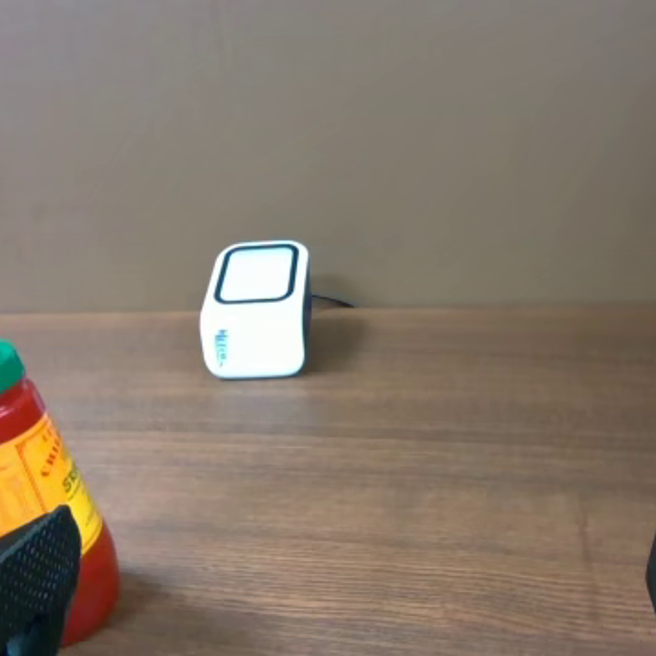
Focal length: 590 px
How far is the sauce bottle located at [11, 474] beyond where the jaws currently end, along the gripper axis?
0.139 metres

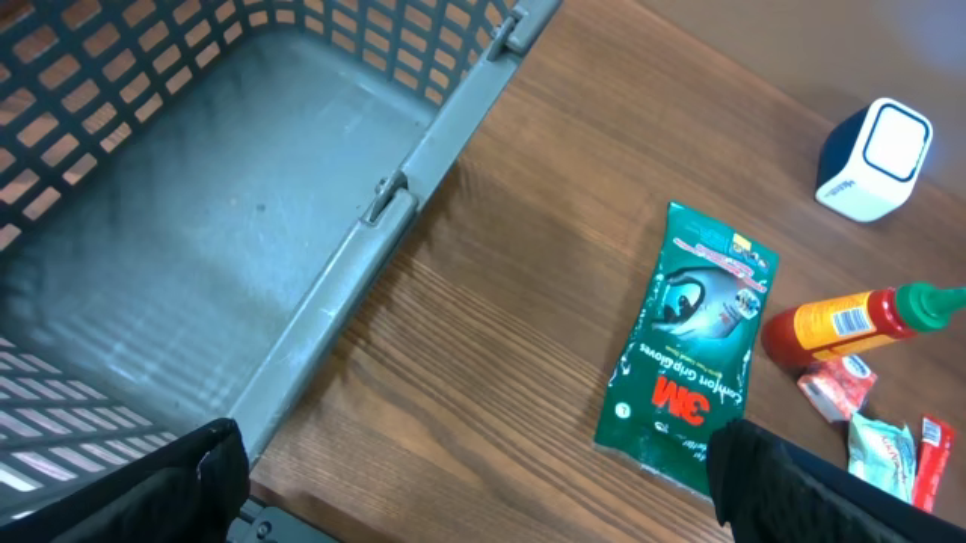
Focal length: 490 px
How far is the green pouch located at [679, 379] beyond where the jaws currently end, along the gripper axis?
0.308 metres

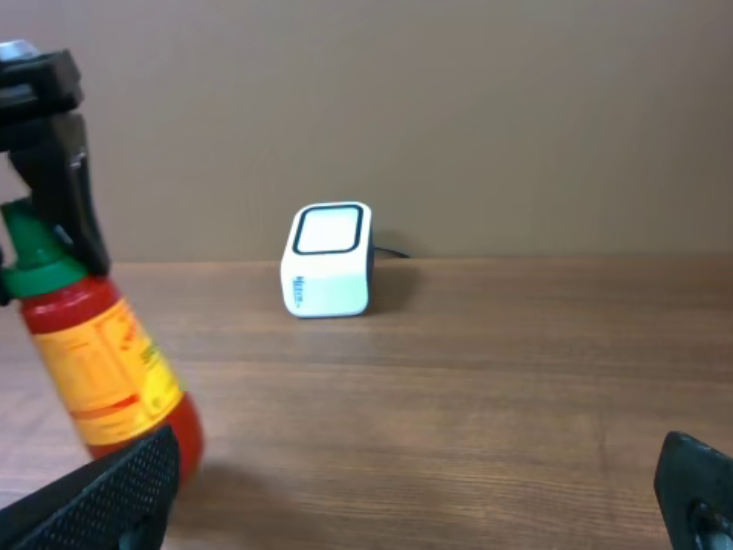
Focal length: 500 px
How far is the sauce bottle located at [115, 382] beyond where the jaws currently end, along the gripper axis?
0.137 metres

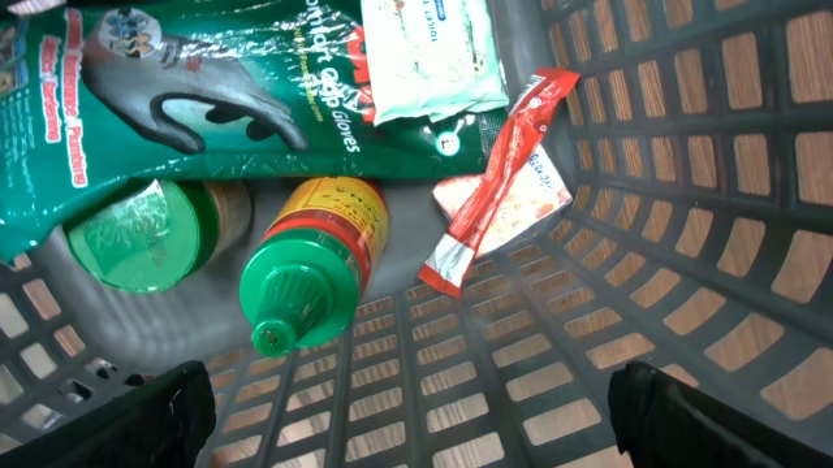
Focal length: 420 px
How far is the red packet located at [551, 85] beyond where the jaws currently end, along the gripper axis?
0.188 metres

